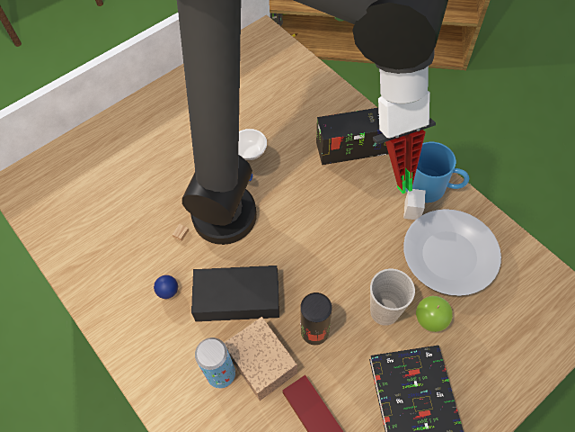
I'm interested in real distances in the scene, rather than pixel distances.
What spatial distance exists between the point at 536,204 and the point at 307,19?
3.822 ft

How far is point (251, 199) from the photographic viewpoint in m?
1.183

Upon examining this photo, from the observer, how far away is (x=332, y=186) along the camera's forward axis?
1.235 m

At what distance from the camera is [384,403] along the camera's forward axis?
98.3 cm

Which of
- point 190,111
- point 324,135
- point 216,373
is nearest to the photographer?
point 190,111

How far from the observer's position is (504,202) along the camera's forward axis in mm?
1913

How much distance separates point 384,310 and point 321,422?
218mm

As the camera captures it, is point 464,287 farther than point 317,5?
Yes

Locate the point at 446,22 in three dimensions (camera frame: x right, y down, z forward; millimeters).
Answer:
(564, -685, 2028)

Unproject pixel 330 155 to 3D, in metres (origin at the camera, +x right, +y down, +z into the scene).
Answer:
(0.092, -0.131, 1.236)

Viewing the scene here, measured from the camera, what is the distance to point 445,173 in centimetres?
121.3

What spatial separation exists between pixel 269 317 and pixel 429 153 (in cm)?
47.9

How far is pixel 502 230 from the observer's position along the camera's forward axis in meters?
1.172

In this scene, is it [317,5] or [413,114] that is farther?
[413,114]

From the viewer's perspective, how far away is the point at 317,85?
1.380 m

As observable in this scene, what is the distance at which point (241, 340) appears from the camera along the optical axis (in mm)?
1008

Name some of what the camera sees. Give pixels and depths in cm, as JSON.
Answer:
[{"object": "block", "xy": [414, 204], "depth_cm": 114.9}, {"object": "box", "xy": [235, 293], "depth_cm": 106.4}]

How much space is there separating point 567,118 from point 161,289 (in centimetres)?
168.3
